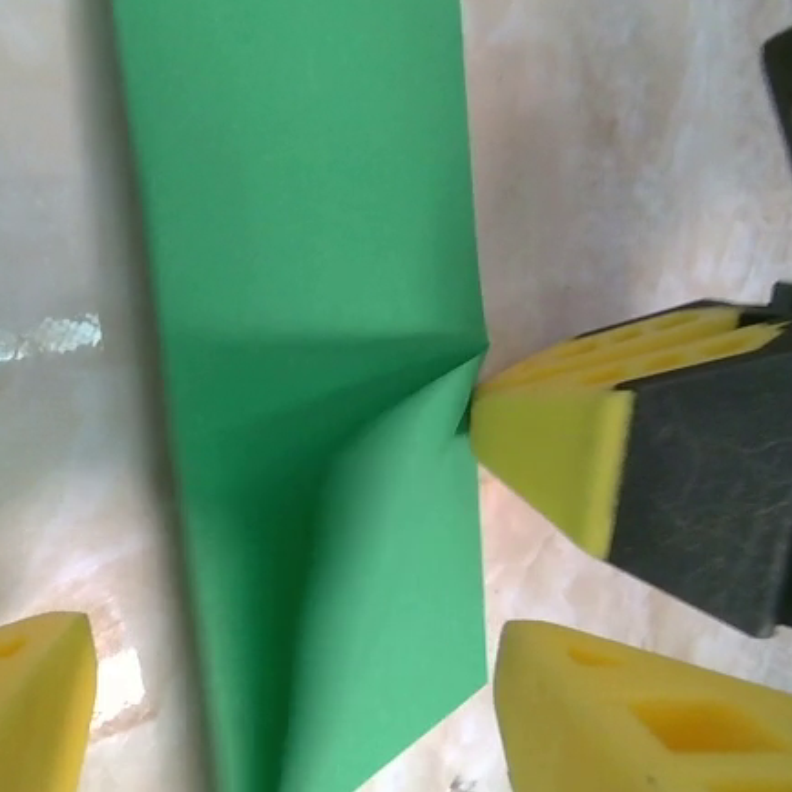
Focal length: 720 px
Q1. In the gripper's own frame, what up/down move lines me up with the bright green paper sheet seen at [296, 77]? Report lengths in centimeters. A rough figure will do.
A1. Up 7 cm

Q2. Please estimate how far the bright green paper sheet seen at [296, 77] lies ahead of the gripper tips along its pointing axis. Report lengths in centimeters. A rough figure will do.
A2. Around 7 cm

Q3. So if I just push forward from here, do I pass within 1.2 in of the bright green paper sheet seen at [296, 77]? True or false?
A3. False

